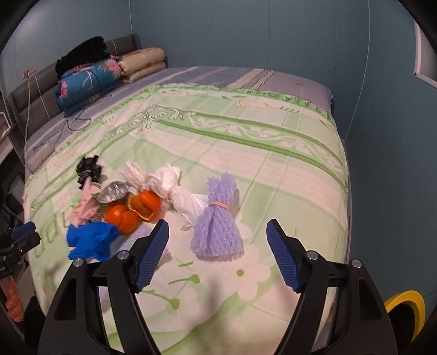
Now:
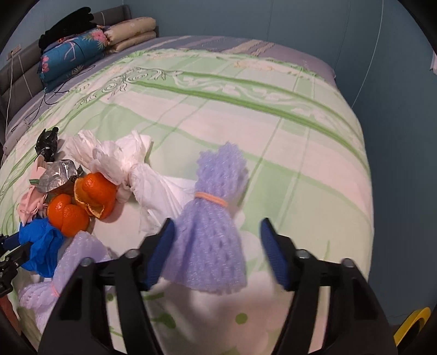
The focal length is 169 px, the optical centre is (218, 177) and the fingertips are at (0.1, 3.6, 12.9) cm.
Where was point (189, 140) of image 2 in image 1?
[206, 171]
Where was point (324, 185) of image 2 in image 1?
[295, 195]
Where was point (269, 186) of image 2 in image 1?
[257, 198]
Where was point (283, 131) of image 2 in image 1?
[270, 161]
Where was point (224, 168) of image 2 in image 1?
[226, 187]
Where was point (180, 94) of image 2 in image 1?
[197, 134]
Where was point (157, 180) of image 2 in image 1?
[188, 196]
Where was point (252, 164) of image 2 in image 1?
[247, 185]
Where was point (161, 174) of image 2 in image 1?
[190, 192]
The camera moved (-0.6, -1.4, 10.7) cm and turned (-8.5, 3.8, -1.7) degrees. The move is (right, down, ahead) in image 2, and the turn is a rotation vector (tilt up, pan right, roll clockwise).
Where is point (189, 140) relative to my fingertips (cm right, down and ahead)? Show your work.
Same point in image 1: (206, 171)
Lens distortion: small
Without the rotation = (206, 171) rotated by (8.5, -3.8, 1.7) degrees = (195, 145)
Shift in x = 195 − 189 = 6 px, too small to triangulate
Estimated depth ≈ 21.2 cm
Right of the camera ≈ -3.8 cm
Down from the camera ≈ -4.8 cm
From the fingertips = (right, down, depth) − fingertips = (-3.8, -4.8, 21.2) − (0.1, 3.6, 12.9) = (-3.9, -8.4, 8.3) cm
Between the fingers? no
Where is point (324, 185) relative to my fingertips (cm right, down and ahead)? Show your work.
Same point in image 1: (295, 195)
Lens distortion: too large to triangulate
Estimated depth ≈ 15.5 cm
Right of the camera ≈ 11.4 cm
Down from the camera ≈ 0.8 cm
From the fingertips = (right, down, depth) − fingertips = (11.4, 0.8, 15.5) − (0.1, 3.6, 12.9) = (11.3, -2.8, 2.6) cm
Between the fingers? no
